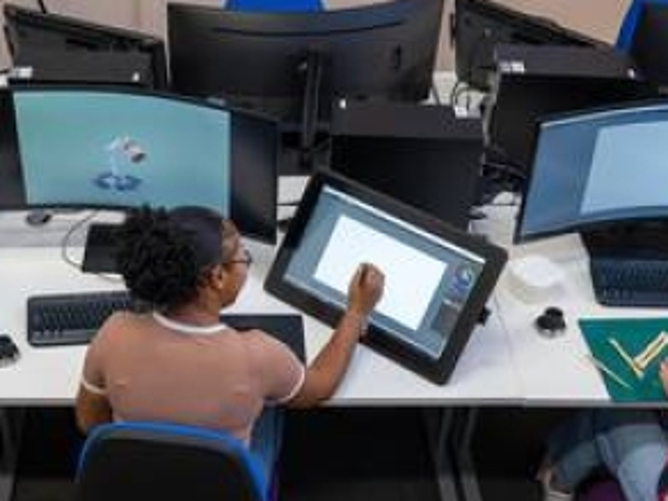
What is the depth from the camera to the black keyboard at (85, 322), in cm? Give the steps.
Edges: (25, 312), (135, 305)
True size parallel to the image plane ≈ 22.2 cm
Size in the image = √((135 - 25)² + (312 - 305)²) = 110 px
Focal length ≈ 1060 px
Depth = focal length × true size / size in the image = 1060 × 22.2 / 110 = 213.9 cm
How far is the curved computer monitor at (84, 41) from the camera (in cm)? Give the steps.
Edges: (5, 38), (166, 73)
True size parallel to the image plane ≈ 37.3 cm
Size in the image = √((166 - 5)² + (73 - 38)²) = 165 px
Depth = focal length × true size / size in the image = 1060 × 37.3 / 165 = 239.6 cm
